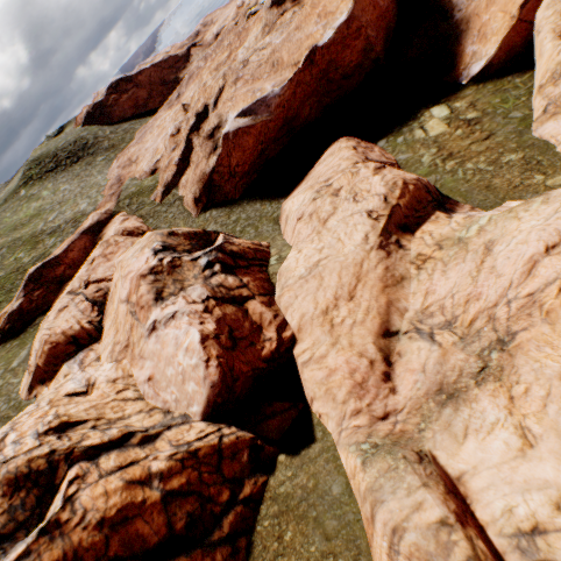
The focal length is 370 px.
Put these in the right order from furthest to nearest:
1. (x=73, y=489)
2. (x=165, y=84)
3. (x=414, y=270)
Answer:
(x=165, y=84)
(x=414, y=270)
(x=73, y=489)

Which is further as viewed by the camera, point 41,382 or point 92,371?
point 41,382

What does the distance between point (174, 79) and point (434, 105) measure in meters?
55.8

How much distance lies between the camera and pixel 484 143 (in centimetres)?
2809

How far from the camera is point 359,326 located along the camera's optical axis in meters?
18.6

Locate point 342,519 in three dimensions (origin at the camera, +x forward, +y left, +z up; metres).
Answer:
(14.19, -2.39, -9.32)

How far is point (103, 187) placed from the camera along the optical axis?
49.4m

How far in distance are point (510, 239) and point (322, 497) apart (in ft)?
42.9

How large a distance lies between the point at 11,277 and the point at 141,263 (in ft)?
86.5

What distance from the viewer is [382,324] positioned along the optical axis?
1860 centimetres

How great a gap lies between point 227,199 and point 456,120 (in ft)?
67.0

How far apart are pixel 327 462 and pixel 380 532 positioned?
12.4ft

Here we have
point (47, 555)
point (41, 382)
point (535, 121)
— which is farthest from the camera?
point (535, 121)

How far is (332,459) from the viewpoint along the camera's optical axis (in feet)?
52.8

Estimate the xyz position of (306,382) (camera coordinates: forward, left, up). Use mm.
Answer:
(18684, -1275, -5180)

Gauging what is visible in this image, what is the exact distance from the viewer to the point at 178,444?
16.3 meters

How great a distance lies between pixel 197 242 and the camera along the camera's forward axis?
26243mm

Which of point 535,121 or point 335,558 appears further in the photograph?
point 535,121

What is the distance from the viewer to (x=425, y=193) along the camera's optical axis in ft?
75.9

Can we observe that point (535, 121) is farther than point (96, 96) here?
No

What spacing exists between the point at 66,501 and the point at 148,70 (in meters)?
75.3

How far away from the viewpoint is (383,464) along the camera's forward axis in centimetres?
1389

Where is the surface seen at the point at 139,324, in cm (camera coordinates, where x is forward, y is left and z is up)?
(2263, 887, -276)
